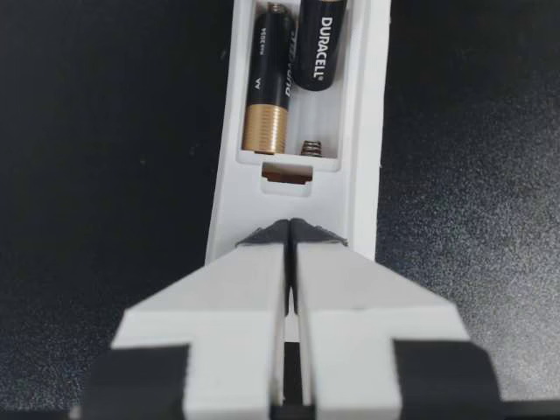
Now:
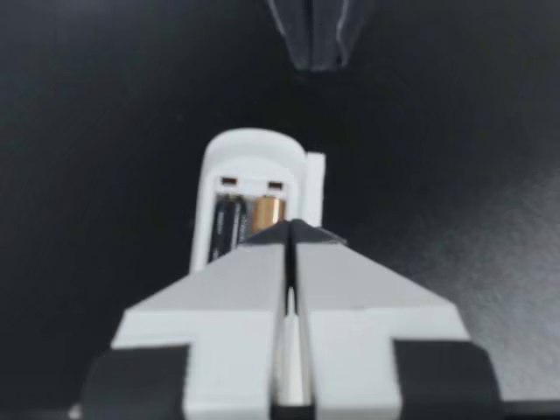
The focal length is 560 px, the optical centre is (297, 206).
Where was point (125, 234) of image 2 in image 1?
[142, 63]
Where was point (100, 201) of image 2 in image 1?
[109, 23]
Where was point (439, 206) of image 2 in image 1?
[538, 34]
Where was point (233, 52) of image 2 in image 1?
out of view
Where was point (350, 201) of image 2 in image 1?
[425, 27]
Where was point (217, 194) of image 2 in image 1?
[257, 6]
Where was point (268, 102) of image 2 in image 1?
out of view
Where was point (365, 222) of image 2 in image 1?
[443, 53]
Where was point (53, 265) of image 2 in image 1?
[55, 101]
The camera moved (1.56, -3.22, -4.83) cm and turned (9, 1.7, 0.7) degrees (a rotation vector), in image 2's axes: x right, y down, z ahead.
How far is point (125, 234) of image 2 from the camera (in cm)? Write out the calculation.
Same point in image 1: (142, 63)
Lens distortion: small
Without the rotation = (142, 63) rotated by (-9, -1.7, -0.7) degrees = (127, 155)
Shift in y = 155 - 234 = -79 px
Pixels from centre = 155 - 206 = -51 px
Depth = (focal length · move down - pixels from centre · move ahead) / shift = (560 · (-3.22) - (-51) · (-4.83)) / (-79) = (-1803.2 - 246.33) / (-79) = -2049.53 / (-79) = 25.9 cm
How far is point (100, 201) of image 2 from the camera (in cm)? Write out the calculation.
Same point in image 1: (109, 23)
Lens distortion: small
Without the rotation = (109, 23) rotated by (-9, -1.7, -0.7) degrees = (96, 117)
Shift in y = 117 - 201 = -84 px
Pixels from centre = 117 - 206 = -89 px
Depth = (focal length · move down - pixels from centre · move ahead) / shift = (560 · (-3.22) - (-89) · (-4.83)) / (-84) = (-1803.2 - 429.87) / (-84) = -2233.07 / (-84) = 26.6 cm
